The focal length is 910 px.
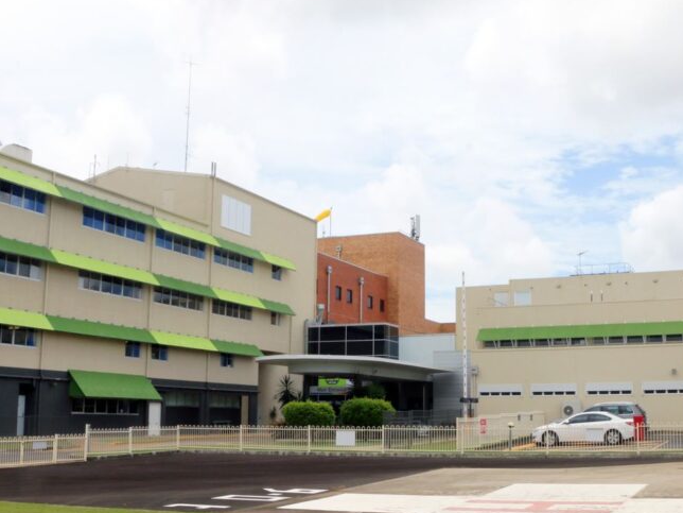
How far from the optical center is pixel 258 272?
63787 mm

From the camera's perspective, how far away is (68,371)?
157 feet

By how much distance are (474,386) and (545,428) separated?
22.5m

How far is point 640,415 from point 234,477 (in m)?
20.9

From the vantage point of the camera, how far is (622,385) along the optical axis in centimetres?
5310

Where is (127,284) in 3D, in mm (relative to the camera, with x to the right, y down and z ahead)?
(-12275, 1595, 52869)

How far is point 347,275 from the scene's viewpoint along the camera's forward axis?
7689cm

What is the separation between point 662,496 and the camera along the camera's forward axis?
18539mm

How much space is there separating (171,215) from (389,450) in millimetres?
25899

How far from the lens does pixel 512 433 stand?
132 ft

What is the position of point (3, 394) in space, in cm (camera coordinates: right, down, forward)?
(-1624, 664, 4437)

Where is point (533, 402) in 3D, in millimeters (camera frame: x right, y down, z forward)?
(11789, 8899, 55339)

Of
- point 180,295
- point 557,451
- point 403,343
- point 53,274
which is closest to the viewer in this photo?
point 557,451

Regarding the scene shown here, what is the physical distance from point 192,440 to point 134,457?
13.7 ft

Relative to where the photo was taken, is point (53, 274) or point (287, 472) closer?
point (287, 472)

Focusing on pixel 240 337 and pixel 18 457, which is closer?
pixel 18 457

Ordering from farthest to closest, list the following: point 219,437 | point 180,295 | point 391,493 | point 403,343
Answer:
1. point 403,343
2. point 180,295
3. point 219,437
4. point 391,493

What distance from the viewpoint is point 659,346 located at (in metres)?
52.6

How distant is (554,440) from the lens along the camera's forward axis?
35.3 m

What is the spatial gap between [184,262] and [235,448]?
20.4 metres

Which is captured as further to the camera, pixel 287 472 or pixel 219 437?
pixel 219 437

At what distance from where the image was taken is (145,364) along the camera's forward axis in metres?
53.5

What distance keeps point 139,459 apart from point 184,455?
2696 mm
